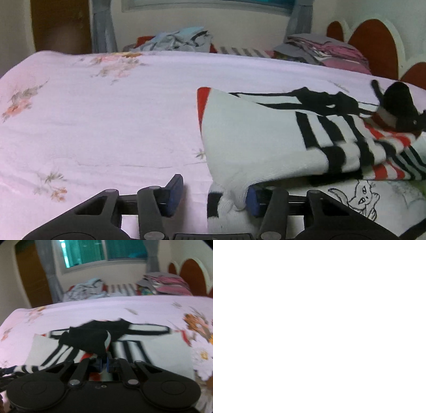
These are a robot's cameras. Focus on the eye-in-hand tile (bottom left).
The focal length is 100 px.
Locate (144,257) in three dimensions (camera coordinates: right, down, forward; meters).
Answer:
(0.747, -1.380, 1.372)

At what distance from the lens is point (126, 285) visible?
1.55 metres

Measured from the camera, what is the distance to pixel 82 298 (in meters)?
1.20

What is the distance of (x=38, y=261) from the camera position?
1284 millimetres

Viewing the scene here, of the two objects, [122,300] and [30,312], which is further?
[30,312]

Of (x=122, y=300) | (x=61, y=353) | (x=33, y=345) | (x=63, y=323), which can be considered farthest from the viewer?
(x=122, y=300)

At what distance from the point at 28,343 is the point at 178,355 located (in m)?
0.49

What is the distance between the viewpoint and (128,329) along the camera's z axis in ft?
0.94

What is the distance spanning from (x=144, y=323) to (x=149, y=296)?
218 mm

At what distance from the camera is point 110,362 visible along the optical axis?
0.10m

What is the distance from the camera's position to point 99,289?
1305mm

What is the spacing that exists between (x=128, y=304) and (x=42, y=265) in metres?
1.91

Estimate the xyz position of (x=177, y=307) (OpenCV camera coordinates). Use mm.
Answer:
(320, -103, 345)

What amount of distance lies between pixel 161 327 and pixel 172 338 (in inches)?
2.23

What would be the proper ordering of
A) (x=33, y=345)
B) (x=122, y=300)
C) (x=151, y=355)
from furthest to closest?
(x=122, y=300) > (x=33, y=345) > (x=151, y=355)

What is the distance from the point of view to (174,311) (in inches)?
12.84

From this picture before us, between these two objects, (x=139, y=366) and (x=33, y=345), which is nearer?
(x=139, y=366)

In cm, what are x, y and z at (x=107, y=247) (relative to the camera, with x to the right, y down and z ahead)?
(5.1, -149.6, 132.0)

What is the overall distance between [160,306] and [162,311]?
0.04m

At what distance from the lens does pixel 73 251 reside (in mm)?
1374

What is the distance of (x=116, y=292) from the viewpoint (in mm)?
1327

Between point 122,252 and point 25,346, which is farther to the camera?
point 122,252

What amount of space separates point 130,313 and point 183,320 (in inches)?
8.46
